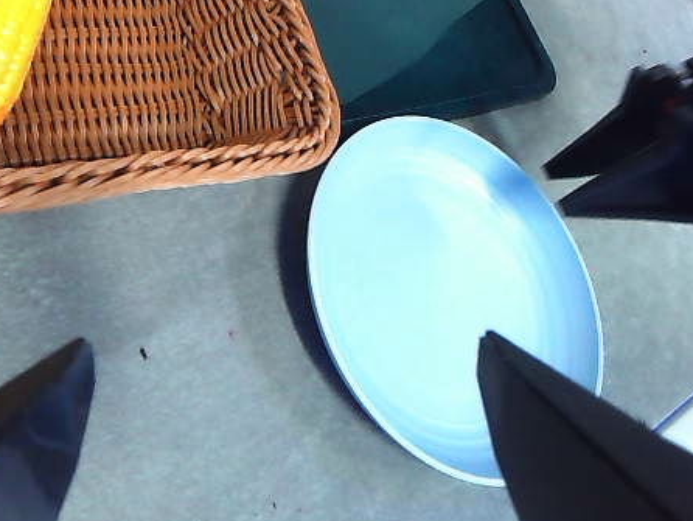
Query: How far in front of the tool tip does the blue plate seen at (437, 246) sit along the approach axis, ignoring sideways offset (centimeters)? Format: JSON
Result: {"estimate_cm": 26.9}
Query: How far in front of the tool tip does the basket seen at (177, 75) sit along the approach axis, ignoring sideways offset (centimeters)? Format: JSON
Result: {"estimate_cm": 25.4}
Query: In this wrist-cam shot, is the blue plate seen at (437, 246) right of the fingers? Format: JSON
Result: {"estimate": true}
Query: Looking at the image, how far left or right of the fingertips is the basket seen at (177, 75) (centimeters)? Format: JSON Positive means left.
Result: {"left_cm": 5.8}
